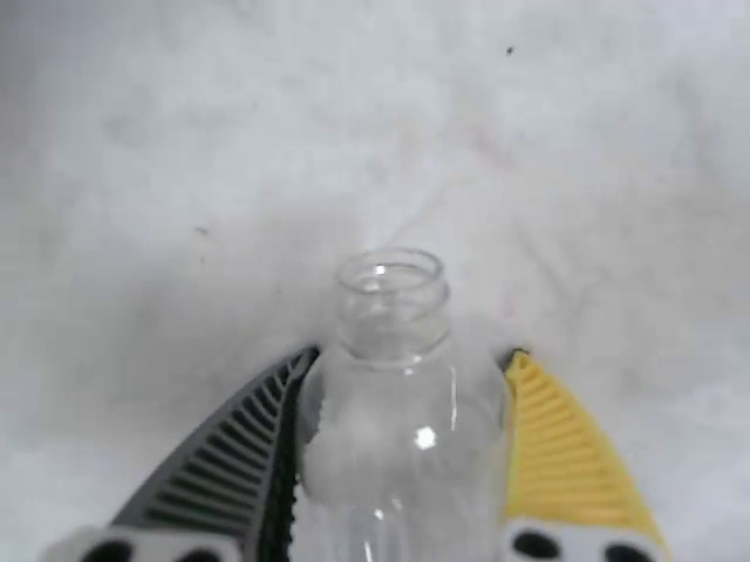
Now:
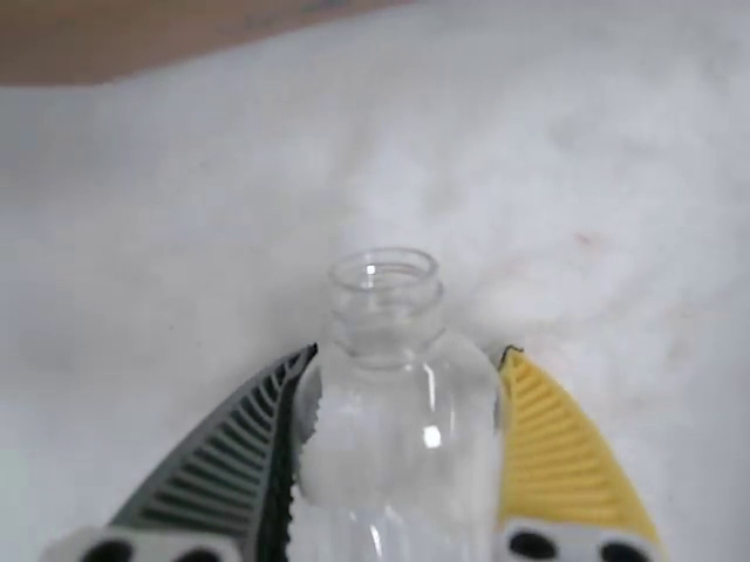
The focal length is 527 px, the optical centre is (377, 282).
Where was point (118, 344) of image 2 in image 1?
out of view
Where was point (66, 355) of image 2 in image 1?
out of view
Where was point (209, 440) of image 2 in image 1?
on the gripper
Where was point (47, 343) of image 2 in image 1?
out of view
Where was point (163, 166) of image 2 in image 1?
out of view
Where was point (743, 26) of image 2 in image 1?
out of view
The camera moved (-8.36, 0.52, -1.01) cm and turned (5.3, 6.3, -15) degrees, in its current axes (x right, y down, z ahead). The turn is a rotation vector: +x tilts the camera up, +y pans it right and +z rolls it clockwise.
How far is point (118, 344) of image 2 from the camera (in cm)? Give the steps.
Same point in image 1: out of view, so can't triangulate
Estimated depth ~ 14.2 cm
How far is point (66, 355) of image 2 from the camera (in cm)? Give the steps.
Same point in image 1: out of view, so can't triangulate
Estimated depth ~ 14.4 cm
